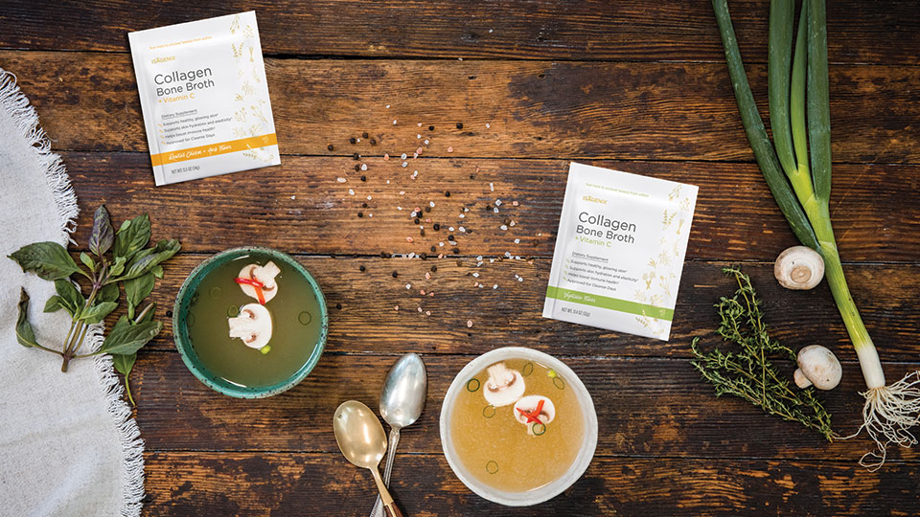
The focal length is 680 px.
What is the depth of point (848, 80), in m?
0.591
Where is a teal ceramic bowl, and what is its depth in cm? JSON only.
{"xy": [190, 350], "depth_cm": 53.5}
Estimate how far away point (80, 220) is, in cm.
58.4
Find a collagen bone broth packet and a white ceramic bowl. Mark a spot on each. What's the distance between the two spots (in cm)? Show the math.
Collagen bone broth packet: pixel (620, 251), depth ≈ 58.3 cm
White ceramic bowl: pixel (558, 483), depth ≈ 53.8 cm
Offset in the image plane ≈ 19.3 cm
Depth offset = 58.3 - 53.8 = 4.5 cm
Straight-line distance = √(offset in the image plane² + depth offset²) = √(19.3² + 4.5²) = 19.8 cm
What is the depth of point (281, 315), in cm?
54.6
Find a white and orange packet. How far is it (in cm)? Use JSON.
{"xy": [204, 99], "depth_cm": 57.6}
